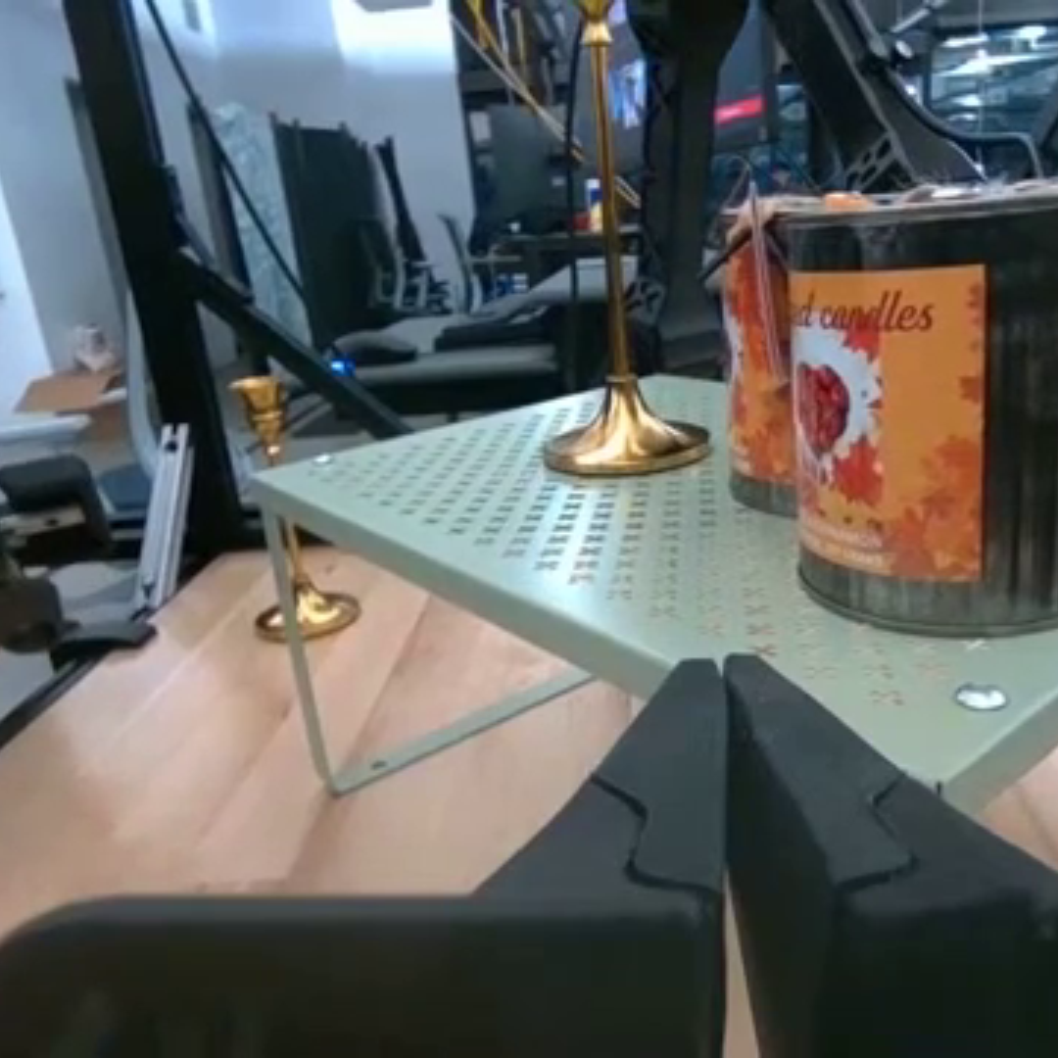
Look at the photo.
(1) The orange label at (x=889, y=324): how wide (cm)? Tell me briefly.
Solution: Somewhere near 3.8 cm.
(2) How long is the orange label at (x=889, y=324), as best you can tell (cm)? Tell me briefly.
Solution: Probably 5.7 cm.
